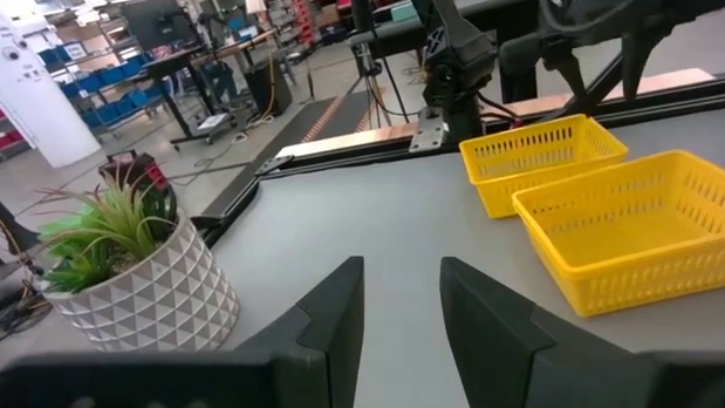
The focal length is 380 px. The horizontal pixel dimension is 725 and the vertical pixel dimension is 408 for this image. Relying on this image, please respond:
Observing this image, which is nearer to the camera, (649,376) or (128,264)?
(649,376)

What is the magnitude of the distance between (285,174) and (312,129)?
2.78 m

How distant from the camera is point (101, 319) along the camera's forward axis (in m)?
0.32

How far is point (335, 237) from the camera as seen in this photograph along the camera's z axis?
49.9cm

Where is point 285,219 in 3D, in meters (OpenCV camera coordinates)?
(-0.117, 0.024, 0.578)

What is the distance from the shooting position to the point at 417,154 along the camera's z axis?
621mm

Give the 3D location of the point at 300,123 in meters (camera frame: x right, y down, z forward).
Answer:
(-0.593, -0.767, 3.647)

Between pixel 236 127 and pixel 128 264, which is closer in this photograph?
pixel 128 264

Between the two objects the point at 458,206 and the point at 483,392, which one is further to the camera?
the point at 458,206

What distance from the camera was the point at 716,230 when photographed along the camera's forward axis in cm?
30.2

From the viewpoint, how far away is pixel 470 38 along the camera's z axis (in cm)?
50.6

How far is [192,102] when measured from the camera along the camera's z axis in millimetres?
4333

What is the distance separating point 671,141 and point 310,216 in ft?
1.58

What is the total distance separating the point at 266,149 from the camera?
3.32 metres

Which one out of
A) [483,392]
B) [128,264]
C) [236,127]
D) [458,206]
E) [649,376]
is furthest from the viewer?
[236,127]

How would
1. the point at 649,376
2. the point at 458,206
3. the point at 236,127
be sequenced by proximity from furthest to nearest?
the point at 236,127 → the point at 458,206 → the point at 649,376

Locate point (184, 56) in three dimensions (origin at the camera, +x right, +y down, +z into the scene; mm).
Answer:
(-1715, -1416, 3666)

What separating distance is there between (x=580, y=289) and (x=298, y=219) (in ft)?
1.28

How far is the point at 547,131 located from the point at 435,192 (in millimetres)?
160

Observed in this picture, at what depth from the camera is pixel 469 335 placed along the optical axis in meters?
0.08

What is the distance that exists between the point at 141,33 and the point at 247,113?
1.19 metres

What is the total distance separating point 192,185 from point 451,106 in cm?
297.2

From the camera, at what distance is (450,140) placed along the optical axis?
23.34 inches
